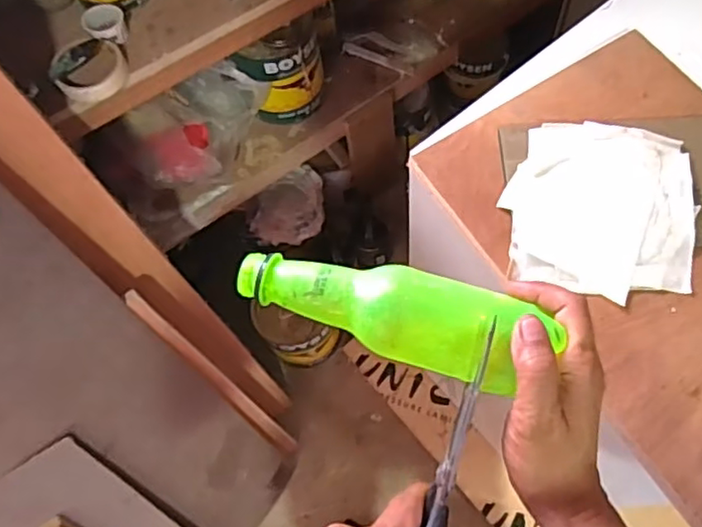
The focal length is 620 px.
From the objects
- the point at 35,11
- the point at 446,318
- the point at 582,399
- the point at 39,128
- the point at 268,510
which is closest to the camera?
the point at 582,399

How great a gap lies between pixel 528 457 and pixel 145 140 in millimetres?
909

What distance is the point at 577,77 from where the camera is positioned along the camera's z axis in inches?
24.41

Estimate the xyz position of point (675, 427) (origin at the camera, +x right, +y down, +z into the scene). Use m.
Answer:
(0.261, 0.131, 0.484)

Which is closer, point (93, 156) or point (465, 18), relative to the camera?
point (93, 156)

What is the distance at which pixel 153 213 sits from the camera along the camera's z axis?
1194mm

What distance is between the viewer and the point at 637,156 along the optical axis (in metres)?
0.56

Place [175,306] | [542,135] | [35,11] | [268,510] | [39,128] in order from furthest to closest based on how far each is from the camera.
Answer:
[268,510] > [175,306] > [35,11] > [39,128] > [542,135]

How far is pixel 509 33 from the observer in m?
1.41

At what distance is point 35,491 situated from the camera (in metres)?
0.93

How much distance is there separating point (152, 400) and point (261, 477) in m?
0.34

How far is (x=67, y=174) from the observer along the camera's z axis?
0.80 m

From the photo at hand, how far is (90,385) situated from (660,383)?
2.369ft

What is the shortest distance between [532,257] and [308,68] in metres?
0.71

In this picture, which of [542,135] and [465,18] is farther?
[465,18]

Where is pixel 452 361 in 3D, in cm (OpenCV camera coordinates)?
(6.1, 5.6, 36.8)

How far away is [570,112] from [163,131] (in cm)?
70.5

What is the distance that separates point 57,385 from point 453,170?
0.59 meters

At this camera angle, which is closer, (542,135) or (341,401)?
(542,135)

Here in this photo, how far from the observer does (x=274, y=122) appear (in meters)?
1.21

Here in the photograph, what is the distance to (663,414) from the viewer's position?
1.600 feet

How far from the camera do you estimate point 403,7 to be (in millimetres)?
1336

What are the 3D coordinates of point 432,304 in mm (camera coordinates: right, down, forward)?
(50, 23, 369)
